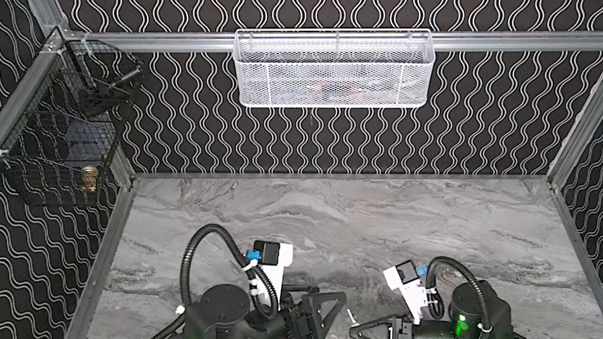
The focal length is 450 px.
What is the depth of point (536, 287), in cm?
101.3
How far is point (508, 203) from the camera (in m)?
1.173
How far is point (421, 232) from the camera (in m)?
1.112
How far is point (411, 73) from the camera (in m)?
0.861
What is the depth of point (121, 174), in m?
1.221
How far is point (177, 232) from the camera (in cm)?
111.3
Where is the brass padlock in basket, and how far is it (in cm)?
(88, 171), 82.6 cm
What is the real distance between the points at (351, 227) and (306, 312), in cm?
54.0
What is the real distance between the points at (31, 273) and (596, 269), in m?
1.240
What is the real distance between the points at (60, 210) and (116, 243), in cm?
16.2
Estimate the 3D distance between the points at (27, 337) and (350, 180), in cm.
80.6
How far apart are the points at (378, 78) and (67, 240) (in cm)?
75.8
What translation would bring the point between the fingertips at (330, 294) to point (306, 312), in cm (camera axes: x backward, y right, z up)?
7.6, -3.4, -1.2
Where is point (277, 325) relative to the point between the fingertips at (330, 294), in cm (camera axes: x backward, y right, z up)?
8.2, -7.3, -2.8
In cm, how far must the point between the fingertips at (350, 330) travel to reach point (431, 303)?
13.0
